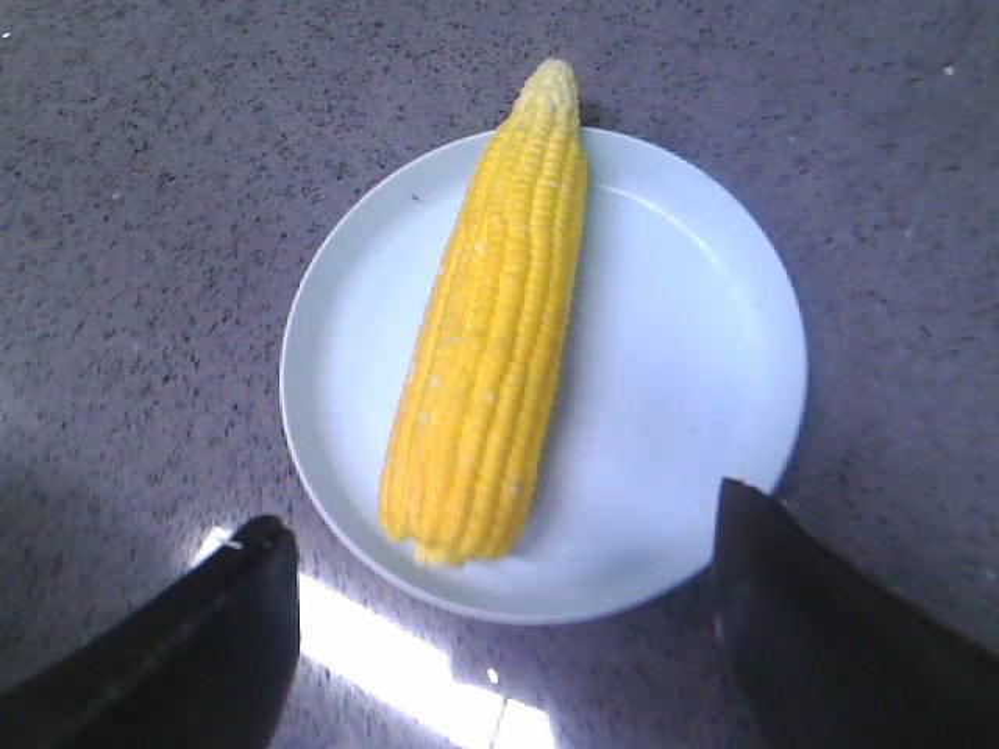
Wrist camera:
- Width of the corn located at <462, 456> please.
1) 0.032 m
2) 0.046 m
- 2)
